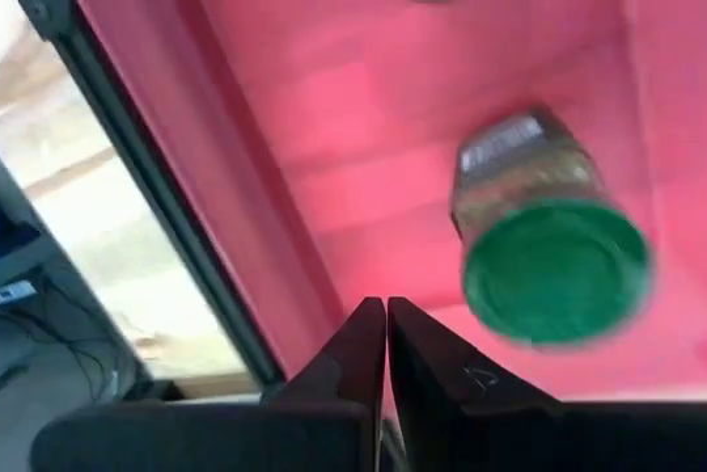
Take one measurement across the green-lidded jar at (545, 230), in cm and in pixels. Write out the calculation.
Physical size ≈ 4.4 cm
Edge pixels: (462, 287), (605, 191)
Size in pixels = √((605 − 462)² + (287 − 191)²) = 172 px
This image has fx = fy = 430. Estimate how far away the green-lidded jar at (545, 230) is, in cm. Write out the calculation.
Depth = focal length × physical size / size in pixels = 430 × 4.4 / 172 = 11.0 cm
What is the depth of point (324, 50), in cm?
19.7
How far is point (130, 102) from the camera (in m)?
0.220
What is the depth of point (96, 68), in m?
0.212
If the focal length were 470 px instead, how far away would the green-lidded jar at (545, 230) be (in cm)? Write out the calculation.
Depth = focal length × physical size / size in pixels = 470 × 4.4 / 172 = 12.0 cm
